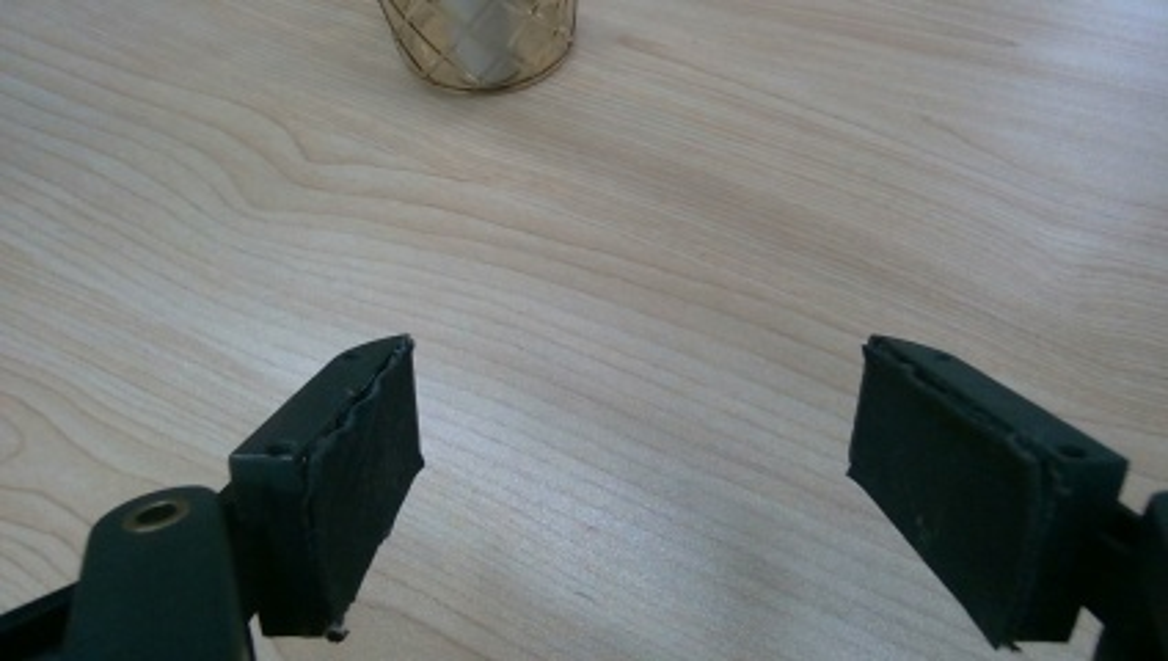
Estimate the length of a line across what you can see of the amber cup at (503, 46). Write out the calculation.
Real size ≈ 6.3 cm
Edges: (400, 46), (571, 46)
Apparent size = 571 − 400 = 171 px
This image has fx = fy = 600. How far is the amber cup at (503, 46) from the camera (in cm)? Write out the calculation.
Depth = focal length × real size / apparent size = 600 × 6.3 / 171 = 22.1 cm
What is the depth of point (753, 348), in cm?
16.6
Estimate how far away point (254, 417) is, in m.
0.160
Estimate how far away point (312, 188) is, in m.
0.202
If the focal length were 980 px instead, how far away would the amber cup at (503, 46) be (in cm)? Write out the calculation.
Depth = focal length × real size / apparent size = 980 × 6.3 / 171 = 36.1 cm
